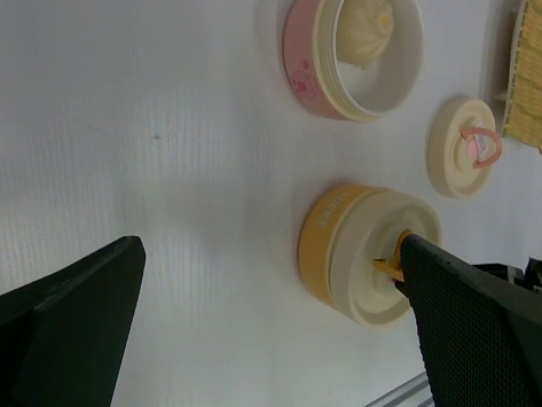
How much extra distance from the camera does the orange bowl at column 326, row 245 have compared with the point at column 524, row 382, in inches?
11.2
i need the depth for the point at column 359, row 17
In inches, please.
13.0
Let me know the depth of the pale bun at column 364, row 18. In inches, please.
13.0
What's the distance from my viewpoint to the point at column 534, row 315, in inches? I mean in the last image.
3.2
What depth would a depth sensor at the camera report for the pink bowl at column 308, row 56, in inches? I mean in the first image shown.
12.6
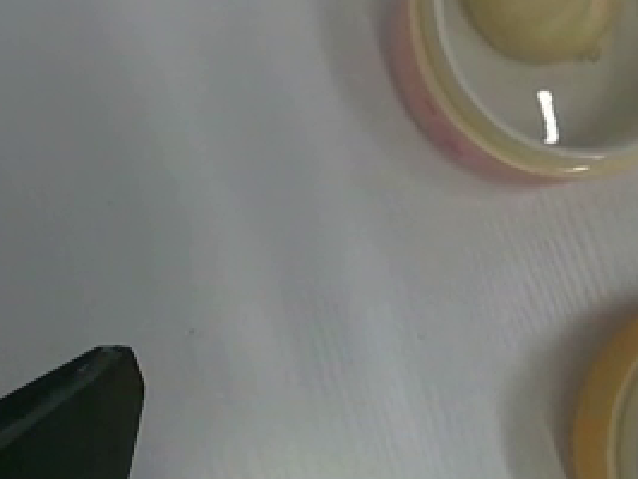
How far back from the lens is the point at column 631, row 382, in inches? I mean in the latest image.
12.9
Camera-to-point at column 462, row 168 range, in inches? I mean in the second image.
14.4
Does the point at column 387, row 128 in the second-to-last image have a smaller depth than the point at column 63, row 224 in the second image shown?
No.
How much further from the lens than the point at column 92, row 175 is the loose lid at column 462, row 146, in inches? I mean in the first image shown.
8.8
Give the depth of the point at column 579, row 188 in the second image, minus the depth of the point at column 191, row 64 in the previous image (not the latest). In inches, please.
2.8
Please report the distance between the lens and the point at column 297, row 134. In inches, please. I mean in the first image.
14.6
